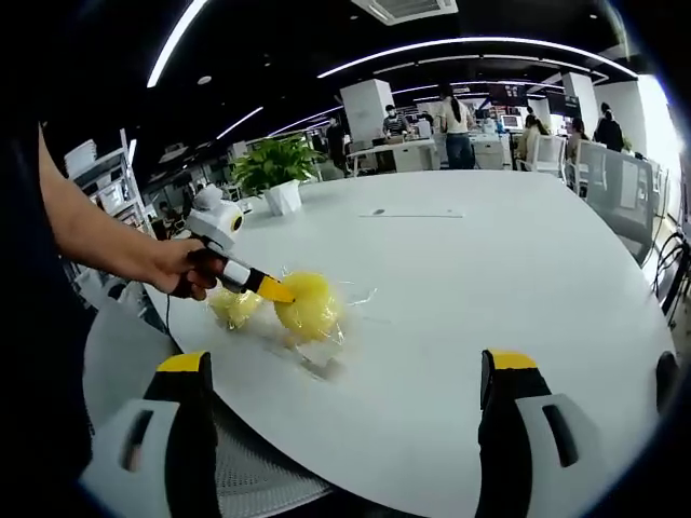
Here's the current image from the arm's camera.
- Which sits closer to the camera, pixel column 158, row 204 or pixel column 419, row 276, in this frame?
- Pixel column 419, row 276.
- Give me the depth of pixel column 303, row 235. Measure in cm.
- 64.9 cm.
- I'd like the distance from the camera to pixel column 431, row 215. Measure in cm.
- 57.0 cm.
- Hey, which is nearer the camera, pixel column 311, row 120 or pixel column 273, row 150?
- Pixel column 273, row 150.
